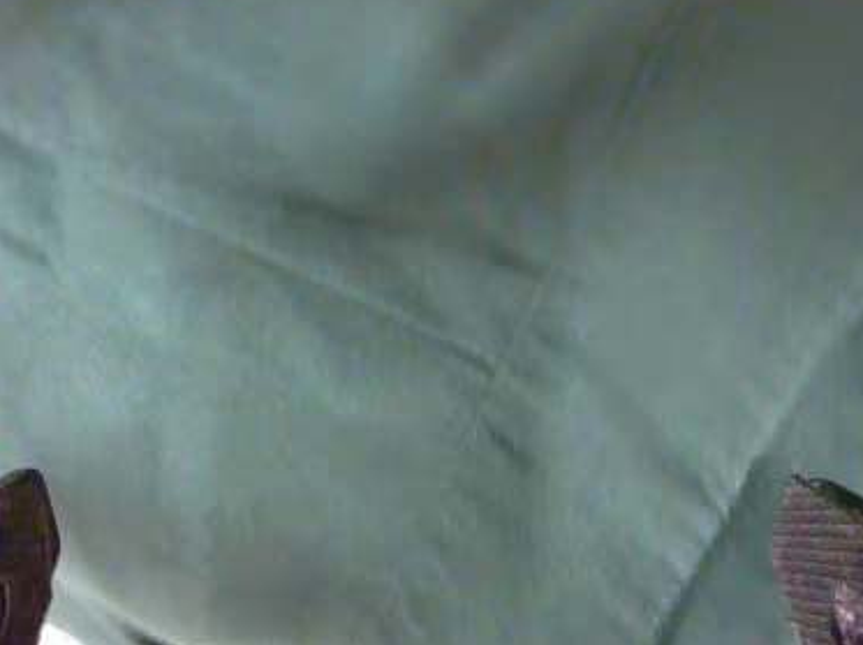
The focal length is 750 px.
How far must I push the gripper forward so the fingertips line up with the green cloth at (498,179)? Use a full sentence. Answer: The along-axis distance from the fingertips to the green cloth works out to 1.8 inches.
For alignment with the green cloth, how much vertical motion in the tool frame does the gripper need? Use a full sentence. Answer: From the hand camera's perspective, the green cloth is offset from the gripper centerline by 1.1 inches up.
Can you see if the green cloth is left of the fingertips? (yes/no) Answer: No.
